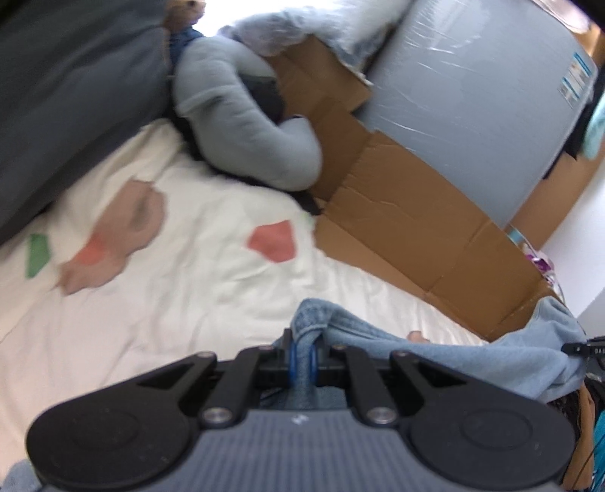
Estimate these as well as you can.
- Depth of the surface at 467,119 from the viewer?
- From the viewpoint of this photo, the surface at 467,119 is 15.4 inches away.
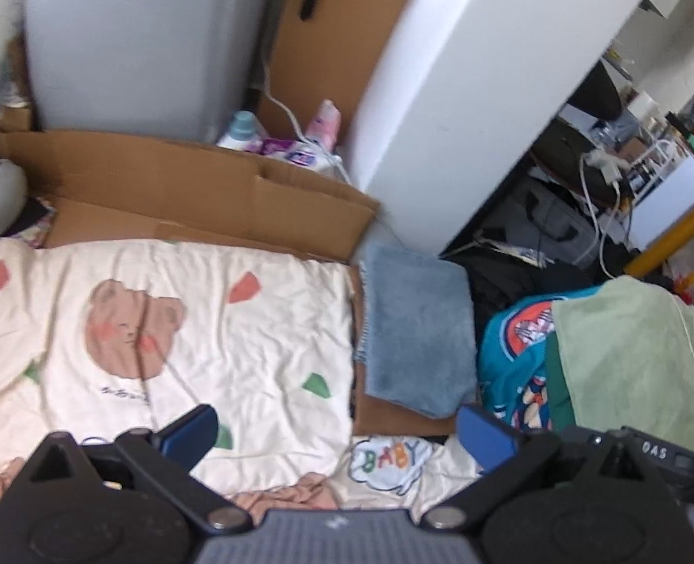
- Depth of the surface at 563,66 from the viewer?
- From the viewpoint of this photo, the surface at 563,66 is 15.5 inches away.
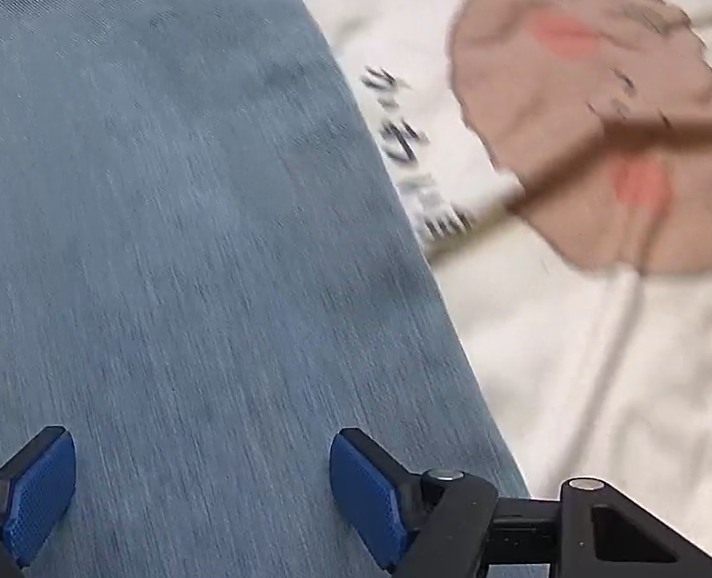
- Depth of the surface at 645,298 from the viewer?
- From the viewpoint of this photo, the surface at 645,298 is 9.1 inches away.
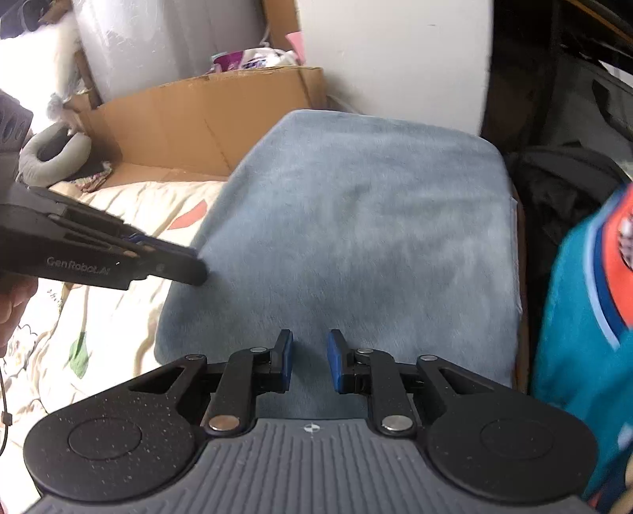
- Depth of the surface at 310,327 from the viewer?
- From the viewpoint of this photo, the surface at 310,327 is 6.0 inches away.
